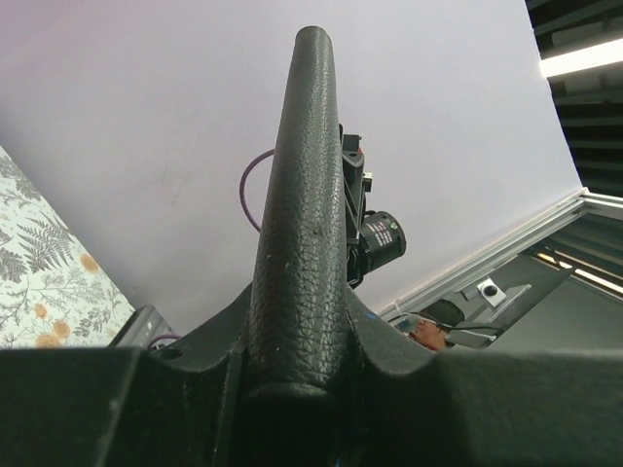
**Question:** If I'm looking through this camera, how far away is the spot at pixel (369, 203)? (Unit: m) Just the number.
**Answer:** 0.79

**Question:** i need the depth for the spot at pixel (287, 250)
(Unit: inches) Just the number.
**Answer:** 4

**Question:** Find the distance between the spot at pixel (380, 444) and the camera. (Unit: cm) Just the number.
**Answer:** 6

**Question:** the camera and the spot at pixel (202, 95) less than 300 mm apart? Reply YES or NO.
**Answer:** NO

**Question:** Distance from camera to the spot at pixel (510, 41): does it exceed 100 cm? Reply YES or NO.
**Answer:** NO

